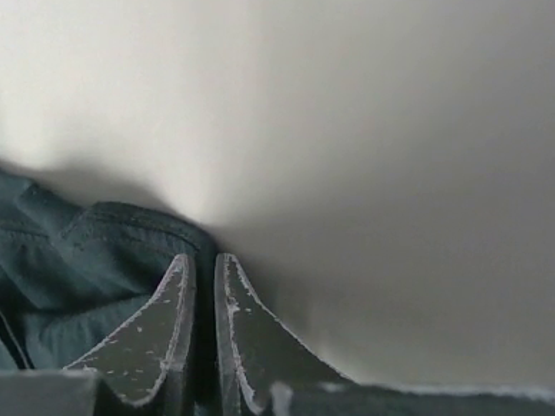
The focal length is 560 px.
true distance the point at [401, 275] to the point at [186, 248] (inches): 2
measured depth of the point at [186, 248] (inches): 6
farther target (the point at [355, 375], the point at [97, 102]): point at [97, 102]
the point at [401, 275] camera range (inches): 5
sensor-to-point at [321, 255] distance (inches): 5
the point at [474, 299] z distance from camera (inches): 4
the point at [405, 60] depth value (inches): 4
